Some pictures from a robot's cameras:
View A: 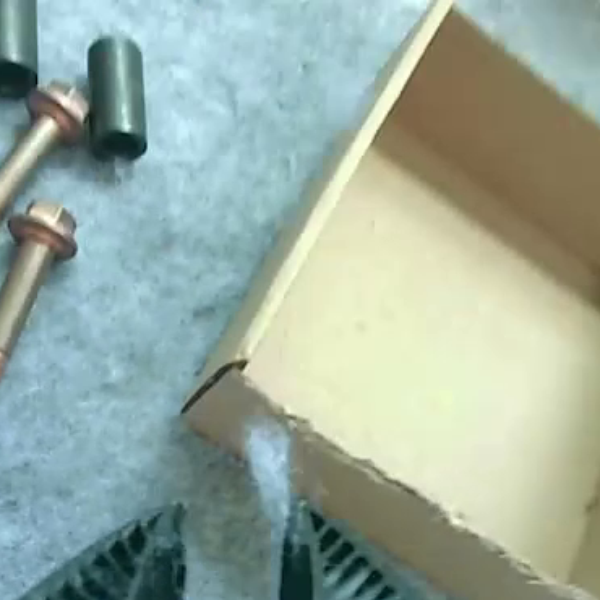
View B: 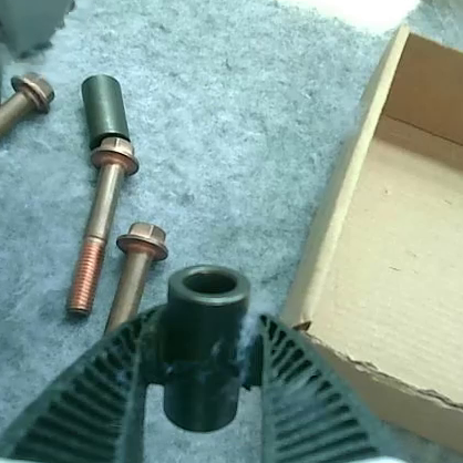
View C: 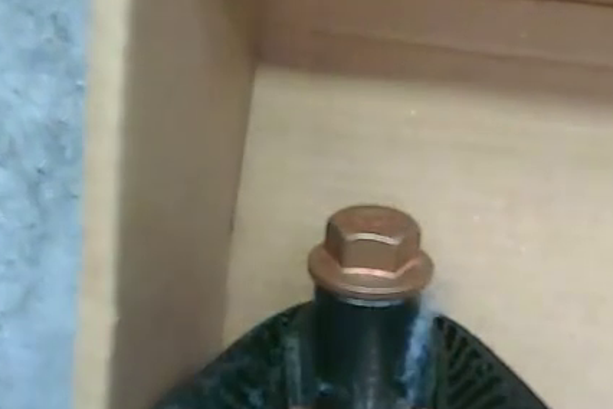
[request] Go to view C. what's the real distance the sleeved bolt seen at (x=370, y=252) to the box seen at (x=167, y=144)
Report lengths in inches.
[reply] Approx. 1.4 inches
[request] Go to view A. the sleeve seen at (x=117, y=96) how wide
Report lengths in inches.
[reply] Approx. 0.7 inches
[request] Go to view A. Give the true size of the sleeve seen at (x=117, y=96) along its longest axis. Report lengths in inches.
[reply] Approx. 1.5 inches
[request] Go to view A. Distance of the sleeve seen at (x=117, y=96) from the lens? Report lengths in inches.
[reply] Approx. 8.8 inches
